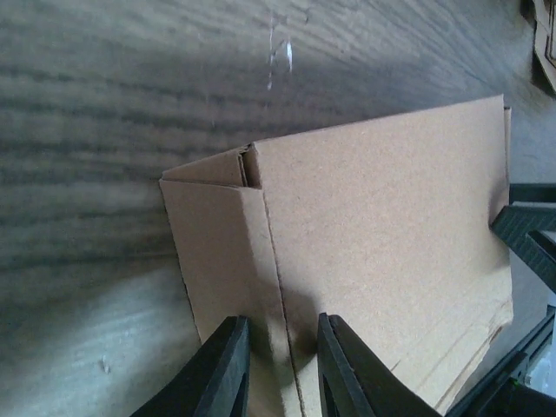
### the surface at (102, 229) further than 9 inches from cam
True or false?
false

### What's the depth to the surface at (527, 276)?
~46.5 centimeters

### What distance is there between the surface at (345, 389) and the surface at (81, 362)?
~8.5 centimeters

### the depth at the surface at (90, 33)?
~9.7 centimeters

